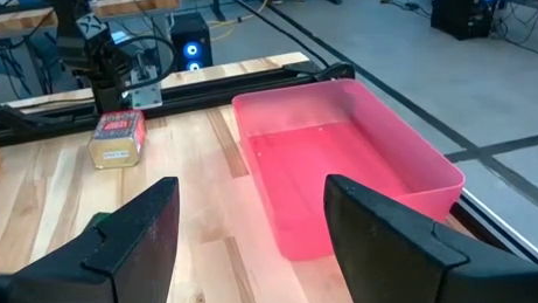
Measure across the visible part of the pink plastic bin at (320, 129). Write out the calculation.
True span ≈ 20.3 cm
Edges: (256, 183), (419, 134)
Span in the image = √((419 - 256)² + (183 - 134)²) = 170 px
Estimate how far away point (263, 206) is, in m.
0.462
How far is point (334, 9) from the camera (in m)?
3.917
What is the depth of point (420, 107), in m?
2.094
